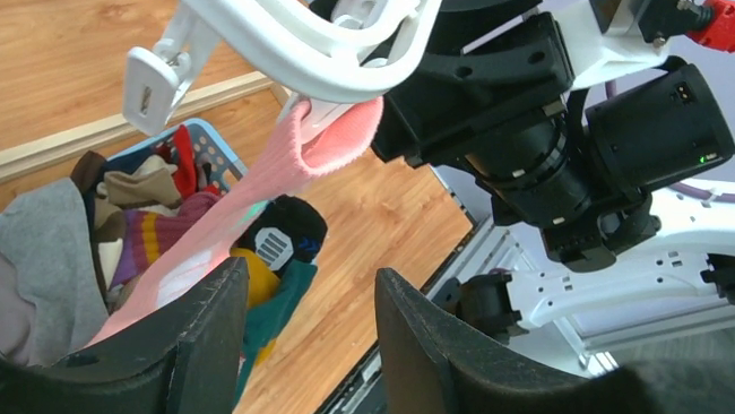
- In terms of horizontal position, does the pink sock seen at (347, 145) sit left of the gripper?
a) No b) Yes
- a) No
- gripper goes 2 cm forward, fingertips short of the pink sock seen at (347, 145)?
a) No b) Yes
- b) Yes
